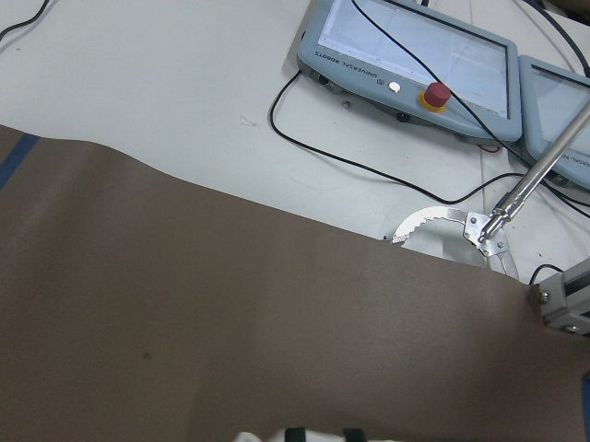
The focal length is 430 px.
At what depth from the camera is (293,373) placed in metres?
0.24

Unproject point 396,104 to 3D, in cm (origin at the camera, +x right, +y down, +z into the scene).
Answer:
(12.1, -14.2, 51.2)

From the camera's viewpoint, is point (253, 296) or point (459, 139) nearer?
point (253, 296)

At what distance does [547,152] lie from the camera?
0.51 meters

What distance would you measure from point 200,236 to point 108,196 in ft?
0.21

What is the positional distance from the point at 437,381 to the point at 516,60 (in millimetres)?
544

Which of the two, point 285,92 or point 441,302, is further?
point 285,92

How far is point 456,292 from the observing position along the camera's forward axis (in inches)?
11.75

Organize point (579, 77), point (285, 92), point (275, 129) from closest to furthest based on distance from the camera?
1. point (275, 129)
2. point (285, 92)
3. point (579, 77)

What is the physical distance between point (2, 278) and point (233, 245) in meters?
0.13

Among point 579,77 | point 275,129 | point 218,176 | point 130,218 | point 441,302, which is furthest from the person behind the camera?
point 579,77

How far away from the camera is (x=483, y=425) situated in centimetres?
25.5

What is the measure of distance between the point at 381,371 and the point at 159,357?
128 mm

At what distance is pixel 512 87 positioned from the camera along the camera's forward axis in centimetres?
58.5

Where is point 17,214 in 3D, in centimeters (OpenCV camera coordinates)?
(-16.3, -0.6, 25.1)

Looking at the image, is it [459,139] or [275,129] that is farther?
[459,139]

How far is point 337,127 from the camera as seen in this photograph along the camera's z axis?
0.51m

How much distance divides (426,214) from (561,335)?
18.1 centimetres

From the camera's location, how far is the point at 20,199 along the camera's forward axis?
0.840ft

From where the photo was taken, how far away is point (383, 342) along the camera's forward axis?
0.27 metres

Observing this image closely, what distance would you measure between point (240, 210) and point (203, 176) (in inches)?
5.94

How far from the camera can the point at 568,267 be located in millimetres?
482

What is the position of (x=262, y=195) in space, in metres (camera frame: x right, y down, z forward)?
(-0.033, -0.028, 0.431)
